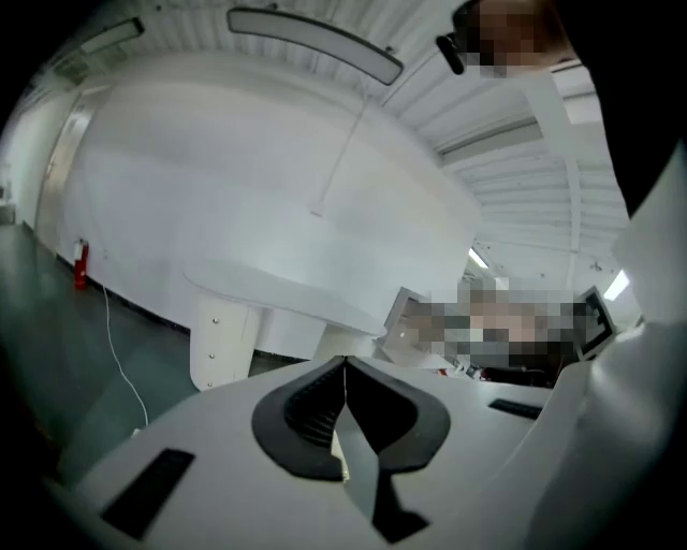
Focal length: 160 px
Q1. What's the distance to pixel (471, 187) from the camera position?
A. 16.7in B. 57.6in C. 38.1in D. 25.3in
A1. B.

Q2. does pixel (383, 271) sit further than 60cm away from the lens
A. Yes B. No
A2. A.

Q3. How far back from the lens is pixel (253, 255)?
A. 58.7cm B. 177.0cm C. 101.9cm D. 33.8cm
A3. C.

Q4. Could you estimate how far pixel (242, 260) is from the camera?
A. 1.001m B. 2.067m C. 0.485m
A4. A.

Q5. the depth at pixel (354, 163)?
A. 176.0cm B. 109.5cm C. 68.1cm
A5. B.

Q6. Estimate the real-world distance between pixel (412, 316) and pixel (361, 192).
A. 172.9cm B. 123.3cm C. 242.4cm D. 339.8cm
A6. B.

